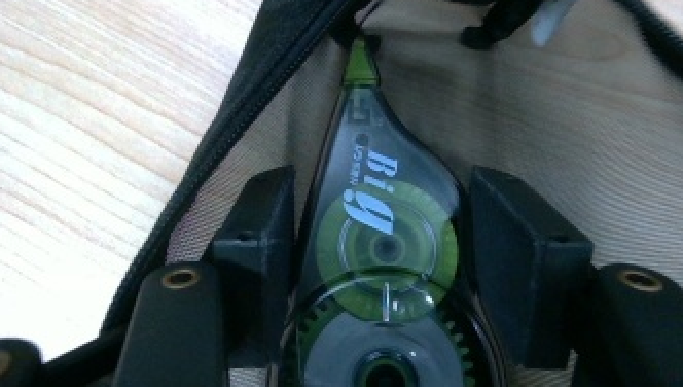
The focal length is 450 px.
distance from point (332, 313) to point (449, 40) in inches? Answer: 4.7
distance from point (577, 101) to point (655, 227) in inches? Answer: 1.8
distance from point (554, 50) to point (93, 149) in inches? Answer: 6.6
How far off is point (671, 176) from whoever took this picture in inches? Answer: 5.7
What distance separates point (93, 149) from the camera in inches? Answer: 6.2
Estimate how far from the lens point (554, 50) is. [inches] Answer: 6.2
